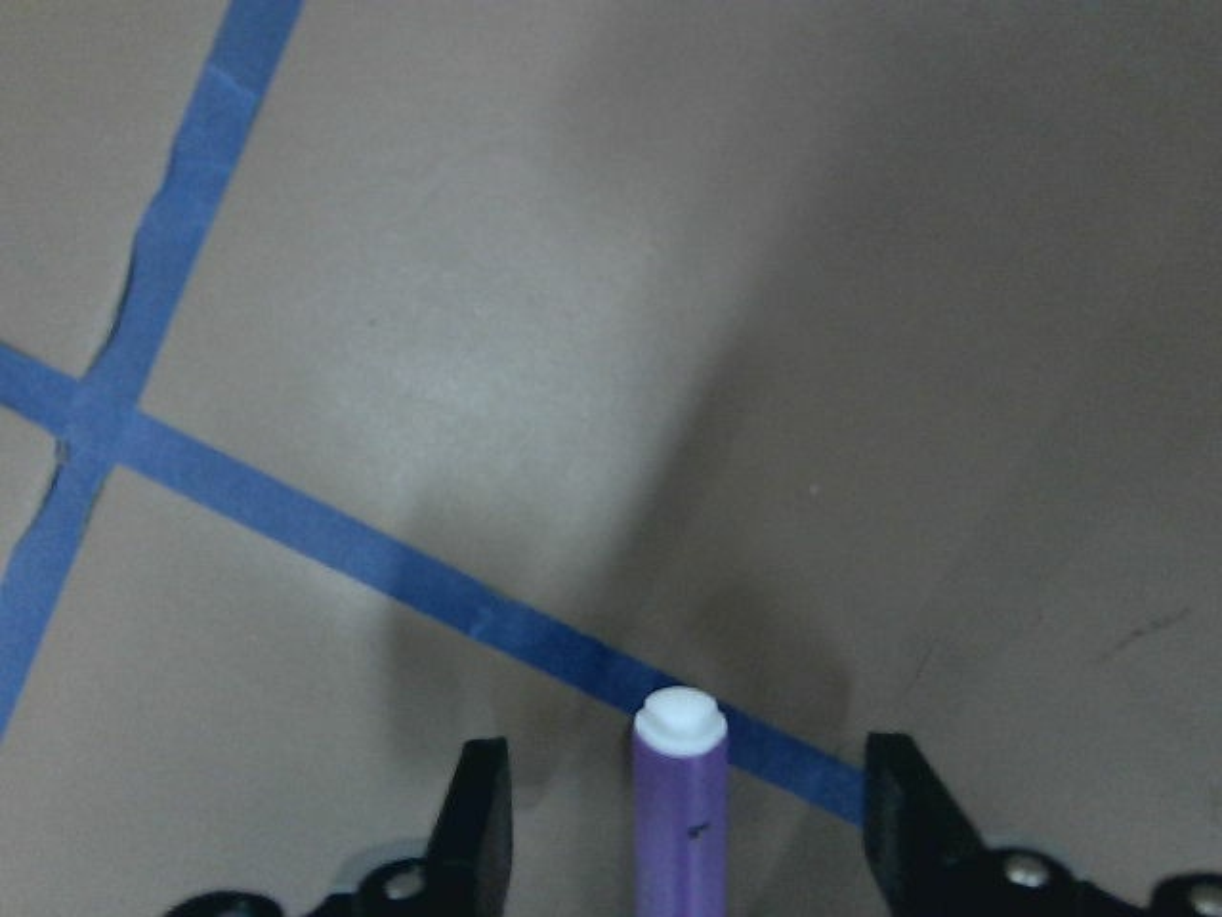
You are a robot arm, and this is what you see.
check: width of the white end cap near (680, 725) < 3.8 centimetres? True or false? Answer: True.
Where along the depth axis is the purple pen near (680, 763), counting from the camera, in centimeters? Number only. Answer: 14.6
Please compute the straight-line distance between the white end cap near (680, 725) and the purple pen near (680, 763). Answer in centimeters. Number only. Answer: 0.6
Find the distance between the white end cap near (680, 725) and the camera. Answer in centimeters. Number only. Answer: 14.7
